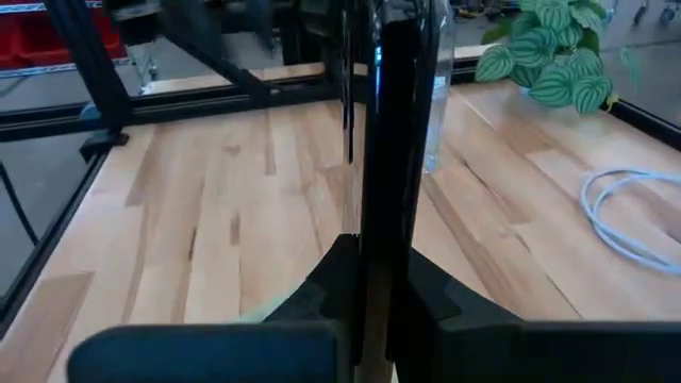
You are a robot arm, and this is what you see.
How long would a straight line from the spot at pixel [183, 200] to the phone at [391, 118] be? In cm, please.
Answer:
39.3 centimeters.
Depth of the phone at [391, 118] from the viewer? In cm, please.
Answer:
6.2 centimeters.
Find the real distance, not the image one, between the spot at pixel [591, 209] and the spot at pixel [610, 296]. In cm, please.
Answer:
11.3 centimeters.
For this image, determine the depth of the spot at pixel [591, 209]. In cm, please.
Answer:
36.2 centimeters.
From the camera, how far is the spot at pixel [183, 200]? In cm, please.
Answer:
40.2 centimeters.
